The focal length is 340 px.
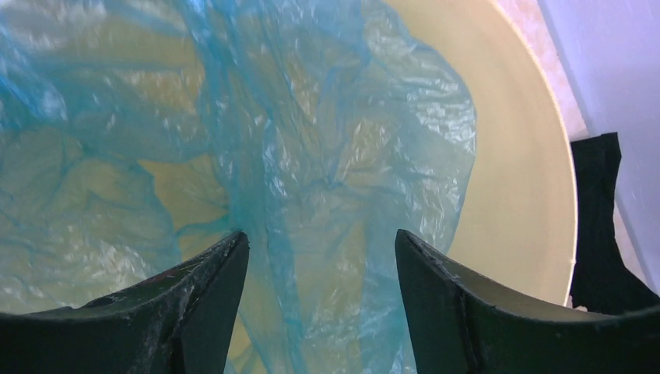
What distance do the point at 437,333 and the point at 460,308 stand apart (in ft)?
0.065

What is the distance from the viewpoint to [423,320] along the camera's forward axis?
10.8cm

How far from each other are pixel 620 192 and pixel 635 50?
22.9 cm

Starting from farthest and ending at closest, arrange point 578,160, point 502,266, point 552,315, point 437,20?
point 578,160 > point 502,266 > point 437,20 > point 552,315

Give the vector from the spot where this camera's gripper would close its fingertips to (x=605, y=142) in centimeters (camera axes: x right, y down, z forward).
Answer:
(39.0, -8.5, 31.8)

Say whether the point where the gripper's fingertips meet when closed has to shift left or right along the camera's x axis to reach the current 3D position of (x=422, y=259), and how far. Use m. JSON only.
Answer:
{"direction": "right", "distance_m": 0.034}

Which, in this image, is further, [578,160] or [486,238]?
[578,160]

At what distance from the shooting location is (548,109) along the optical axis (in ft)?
0.477

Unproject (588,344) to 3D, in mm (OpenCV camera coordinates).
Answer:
(34, 21, 44)

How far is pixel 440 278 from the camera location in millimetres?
92

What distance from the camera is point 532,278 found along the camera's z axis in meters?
0.154

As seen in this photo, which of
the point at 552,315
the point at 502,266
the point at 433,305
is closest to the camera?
the point at 552,315

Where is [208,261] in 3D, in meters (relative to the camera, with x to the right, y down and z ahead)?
(-0.037, 0.022, 0.103)

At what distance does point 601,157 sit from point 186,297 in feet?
1.839

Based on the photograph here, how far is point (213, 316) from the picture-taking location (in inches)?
4.03

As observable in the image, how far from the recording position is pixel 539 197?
15.4cm

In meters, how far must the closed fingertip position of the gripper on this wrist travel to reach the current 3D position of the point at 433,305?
0.063

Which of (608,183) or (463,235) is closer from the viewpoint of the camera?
(463,235)

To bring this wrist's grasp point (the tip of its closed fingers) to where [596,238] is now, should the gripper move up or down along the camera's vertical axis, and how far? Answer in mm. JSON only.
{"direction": "down", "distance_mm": 51}

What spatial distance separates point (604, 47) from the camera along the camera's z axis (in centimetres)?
44.7

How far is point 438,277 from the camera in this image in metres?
0.094

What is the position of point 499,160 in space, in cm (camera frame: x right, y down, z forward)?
(8.3, -1.4, 16.4)

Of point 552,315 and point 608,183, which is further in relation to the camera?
point 608,183

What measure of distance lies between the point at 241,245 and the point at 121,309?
2.72 inches

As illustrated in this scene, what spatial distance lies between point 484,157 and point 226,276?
133 mm

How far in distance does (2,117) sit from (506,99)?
0.220 meters

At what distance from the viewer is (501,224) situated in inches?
6.60
